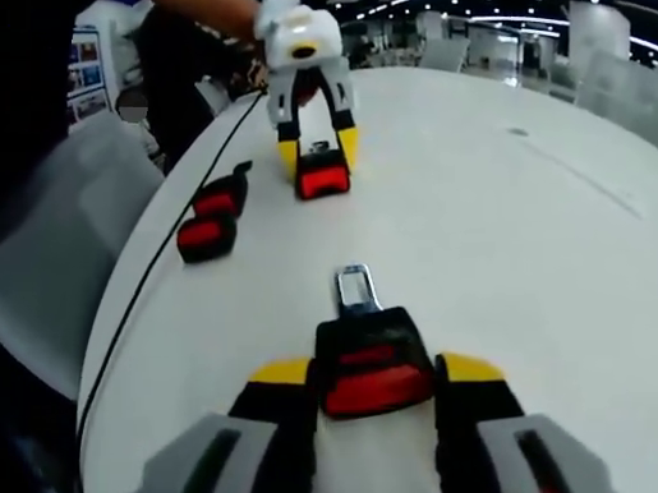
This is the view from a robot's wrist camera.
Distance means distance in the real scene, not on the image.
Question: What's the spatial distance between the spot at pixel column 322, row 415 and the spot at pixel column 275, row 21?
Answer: 0.297 m

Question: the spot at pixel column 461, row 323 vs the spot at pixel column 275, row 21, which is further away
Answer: the spot at pixel column 275, row 21

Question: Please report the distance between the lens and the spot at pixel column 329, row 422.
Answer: 0.109 m

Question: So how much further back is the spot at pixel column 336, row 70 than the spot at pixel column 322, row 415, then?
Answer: 0.129 m

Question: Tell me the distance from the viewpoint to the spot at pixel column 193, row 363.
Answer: 0.144 m

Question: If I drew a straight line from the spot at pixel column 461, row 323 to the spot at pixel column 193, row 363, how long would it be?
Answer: 0.164 m

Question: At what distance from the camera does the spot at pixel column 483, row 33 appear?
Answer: 3.555 m

